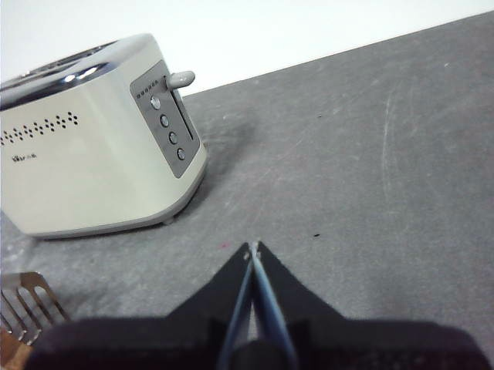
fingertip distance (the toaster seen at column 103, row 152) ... 10 in
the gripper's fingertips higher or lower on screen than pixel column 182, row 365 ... higher
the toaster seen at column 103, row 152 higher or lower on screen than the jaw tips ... higher
